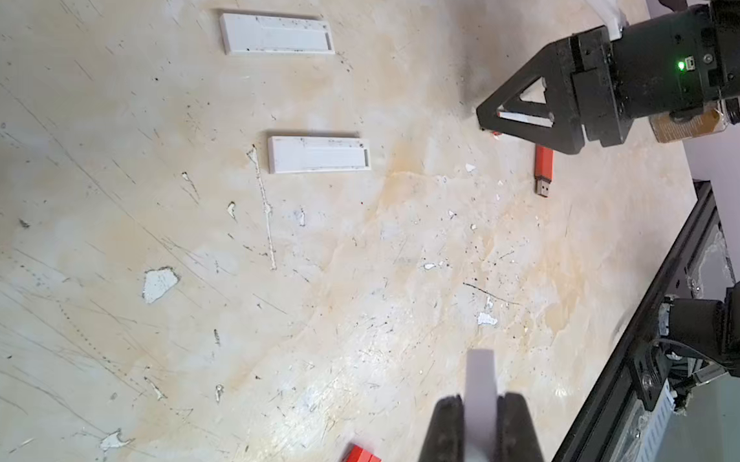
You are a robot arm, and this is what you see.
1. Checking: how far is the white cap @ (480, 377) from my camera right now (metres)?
The depth is 0.099m.
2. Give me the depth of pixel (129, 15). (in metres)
About 0.203m from the camera.
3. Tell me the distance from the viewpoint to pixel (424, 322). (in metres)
Around 0.284m.
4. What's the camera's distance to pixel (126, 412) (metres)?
0.202m, roughly.
